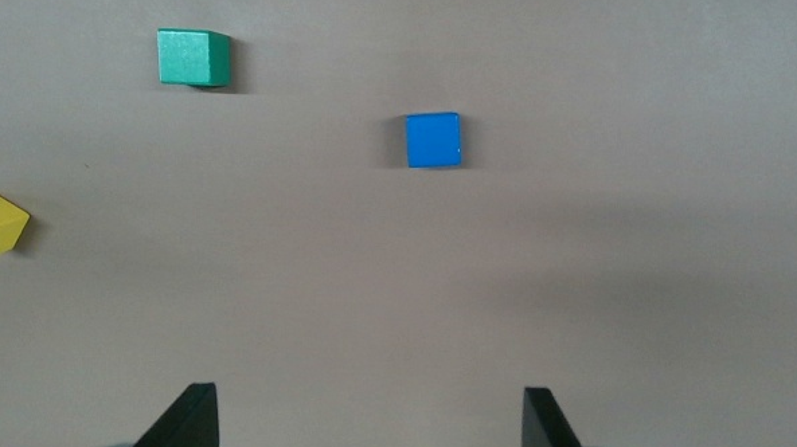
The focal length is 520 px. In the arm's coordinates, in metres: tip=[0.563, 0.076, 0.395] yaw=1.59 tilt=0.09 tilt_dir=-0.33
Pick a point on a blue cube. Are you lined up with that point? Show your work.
Blue cube: at (433, 140)
Going straight down, the gripper lands at: (407, 192)
Gap right in the image ~ 0.026 m
Gap up in the image ~ 0.059 m
Image right, in the arm's axes = (cos(yaw), sin(yaw)) = (cos(1.59), sin(1.59)) = (-0.019, 1.000)
Image up, in the arm's axes = (-sin(yaw), cos(yaw)) = (-1.000, -0.019)
Move = gap right * image right + gap up * image up = 0.026 * (-0.019, 1.000) + 0.059 * (-1.000, -0.019) = (-0.059, 0.025) m
Target = tip + move = (0.563, 0.076) + (-0.059, 0.025) = (0.504, 0.101) m
Length of the move = sqrt((-0.059)**2 + 0.025**2) = 0.064 m
Lined up (within 0.02 m)? 0.064 >= 0.02, so no
